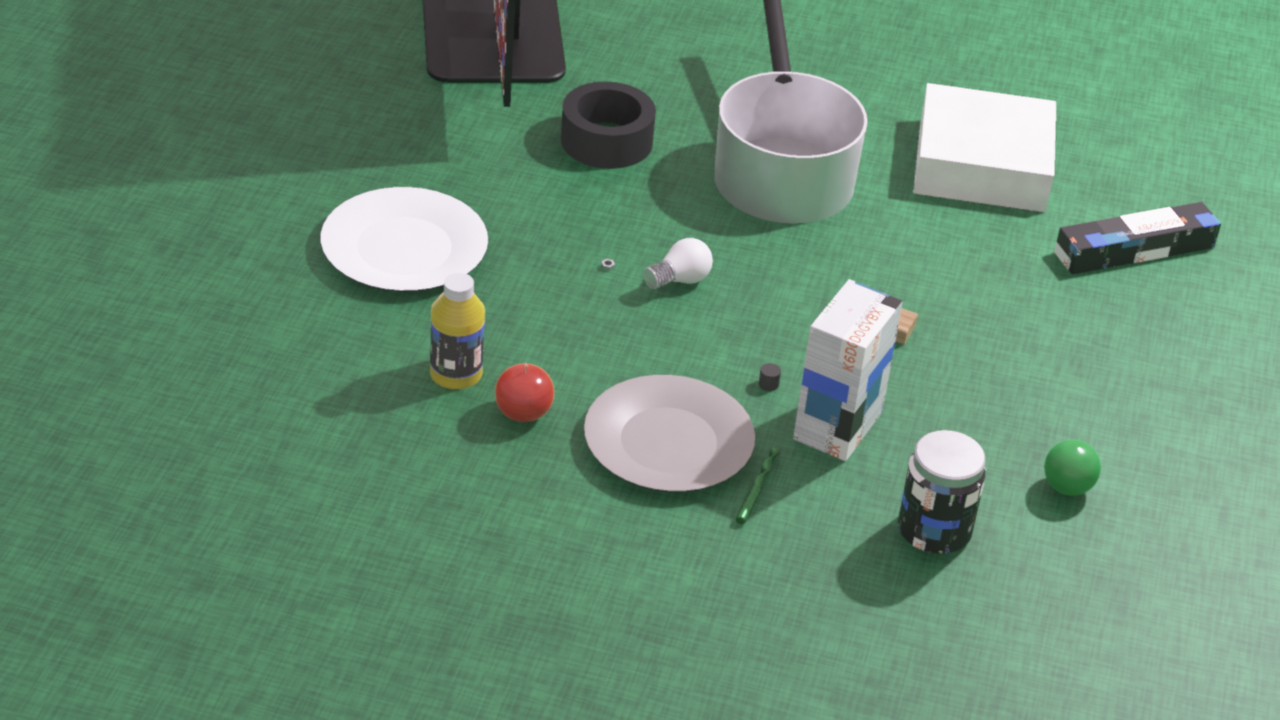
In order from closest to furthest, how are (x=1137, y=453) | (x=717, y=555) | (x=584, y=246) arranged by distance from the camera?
(x=717, y=555), (x=1137, y=453), (x=584, y=246)

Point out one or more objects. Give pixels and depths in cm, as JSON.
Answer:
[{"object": "bulb", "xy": [680, 264], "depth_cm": 267.7}, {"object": "bottle", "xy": [457, 334], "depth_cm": 250.3}]

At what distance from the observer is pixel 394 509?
241.1cm

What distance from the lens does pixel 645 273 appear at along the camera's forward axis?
2.678 m

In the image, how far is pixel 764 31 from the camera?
122.43 inches

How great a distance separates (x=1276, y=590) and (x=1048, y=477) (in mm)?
248

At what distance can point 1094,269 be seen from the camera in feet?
9.123

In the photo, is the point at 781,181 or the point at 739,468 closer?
the point at 739,468

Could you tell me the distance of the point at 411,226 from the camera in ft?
9.015

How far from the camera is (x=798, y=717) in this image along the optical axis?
2244mm

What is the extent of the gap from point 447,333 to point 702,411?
0.276 meters

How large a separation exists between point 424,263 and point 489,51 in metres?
0.419

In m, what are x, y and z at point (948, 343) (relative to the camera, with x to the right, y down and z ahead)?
(0.336, -0.018, 2.666)

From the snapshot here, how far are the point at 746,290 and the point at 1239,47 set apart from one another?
2.822 feet

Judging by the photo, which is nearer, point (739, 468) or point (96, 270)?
point (739, 468)

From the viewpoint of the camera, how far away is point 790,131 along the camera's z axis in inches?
115.05

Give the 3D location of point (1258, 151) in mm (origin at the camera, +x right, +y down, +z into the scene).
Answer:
(754, -254, 2986)

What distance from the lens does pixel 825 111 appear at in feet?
9.476
